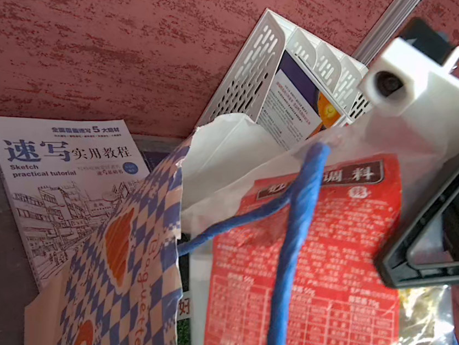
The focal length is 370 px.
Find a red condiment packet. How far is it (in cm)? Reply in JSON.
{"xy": [319, 290], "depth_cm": 18.7}
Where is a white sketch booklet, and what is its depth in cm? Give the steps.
Pixel: (67, 182)
Opposite edges: (9, 202), (142, 157)
Span in pixels = sqrt((142 - 9)^2 + (202 - 157)^2) = 140 px
Real span ≈ 19.5 cm
Depth = focal length * real span / span in pixels = 370 * 19.5 / 140 = 51.5 cm
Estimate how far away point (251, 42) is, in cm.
65.5
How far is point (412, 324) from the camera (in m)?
0.191
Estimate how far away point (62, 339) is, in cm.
27.3
